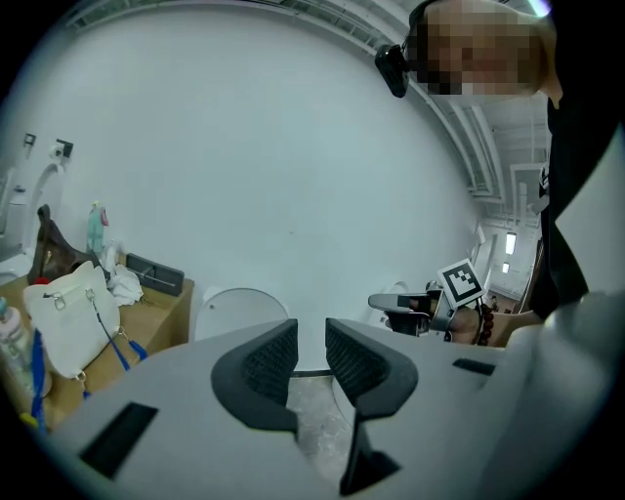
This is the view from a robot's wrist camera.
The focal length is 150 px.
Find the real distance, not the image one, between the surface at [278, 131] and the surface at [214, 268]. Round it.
Approx. 78 cm
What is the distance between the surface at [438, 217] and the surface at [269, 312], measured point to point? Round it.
Approx. 168 cm
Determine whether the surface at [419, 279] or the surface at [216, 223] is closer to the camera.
The surface at [216, 223]
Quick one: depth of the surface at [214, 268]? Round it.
Approx. 67 cm
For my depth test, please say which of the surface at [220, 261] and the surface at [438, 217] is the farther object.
The surface at [438, 217]
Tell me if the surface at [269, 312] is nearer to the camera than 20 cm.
No
